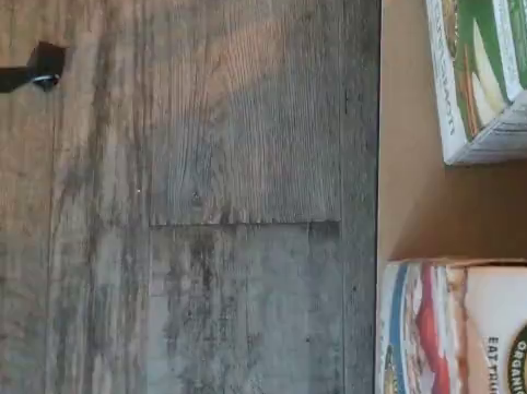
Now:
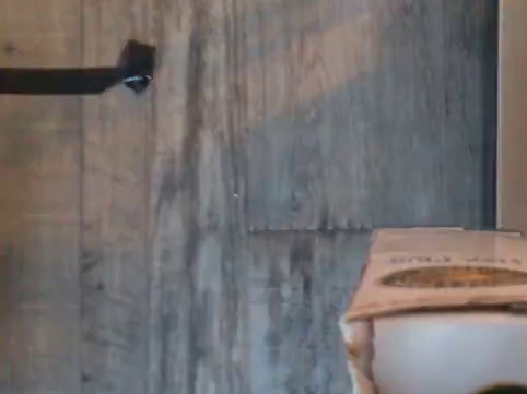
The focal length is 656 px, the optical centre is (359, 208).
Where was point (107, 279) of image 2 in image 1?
[9, 273]
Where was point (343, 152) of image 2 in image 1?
[246, 149]
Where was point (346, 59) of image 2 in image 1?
[250, 61]
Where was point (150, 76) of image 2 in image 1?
[59, 76]
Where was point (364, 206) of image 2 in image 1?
[265, 202]
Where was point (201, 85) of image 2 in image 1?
[108, 83]
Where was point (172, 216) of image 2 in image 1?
[75, 210]
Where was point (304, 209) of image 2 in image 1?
[206, 203]
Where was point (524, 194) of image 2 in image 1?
[402, 183]
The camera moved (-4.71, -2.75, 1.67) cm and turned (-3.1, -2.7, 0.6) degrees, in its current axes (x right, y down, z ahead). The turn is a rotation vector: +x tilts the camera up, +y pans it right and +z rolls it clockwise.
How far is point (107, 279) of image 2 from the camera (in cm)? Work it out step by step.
In image 1: (9, 273)
Lens distortion: small
Corrected for the turn = (9, 273) rotated by (3.1, 2.7, -0.6) degrees = (50, 240)
Disparity in x = 50 - 107 = -57 px
Pixels from centre = 50 - 359 = -309 px
Depth = (focal length * move right - pixels from centre * move ahead) / disparity = (656 * (-4.71) - (-309) * 1.67) / (-57) = (-3089.76 - (-516.03)) / (-57) = -2573.73 / (-57) = 45.2 cm
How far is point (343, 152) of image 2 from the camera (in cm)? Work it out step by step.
In image 1: (246, 149)
Lens distortion: small
Corrected for the turn = (246, 149) rotated by (3.1, 2.7, -0.6) degrees = (276, 115)
Disparity in x = 276 - 343 = -67 px
Pixels from centre = 276 - 359 = -83 px
Depth = (focal length * move right - pixels from centre * move ahead) / disparity = (656 * (-4.71) - (-83) * 1.67) / (-67) = (-3089.76 - (-138.61)) / (-67) = -2951.15 / (-67) = 44.0 cm
